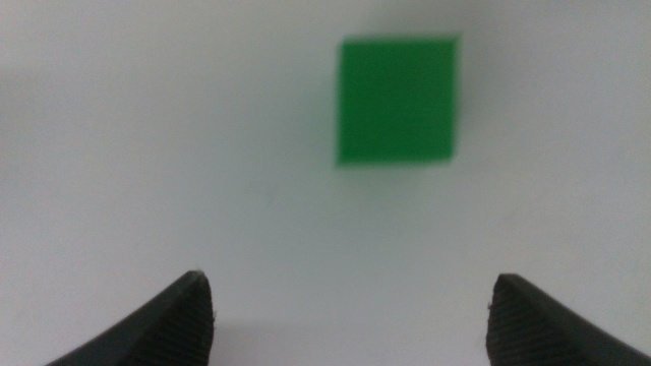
[request] what in-plane offset gets the end effector aligned with the green cube in the wrist cam view
Give it in mm. Answer in JSON. Count right and down as positive.
[reply] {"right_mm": 24, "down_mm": -50}
[request] Is the green cube beyond where the jaws end up after a 47 millimetres advance along their pointing direction? Answer in JSON.
[reply] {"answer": true}
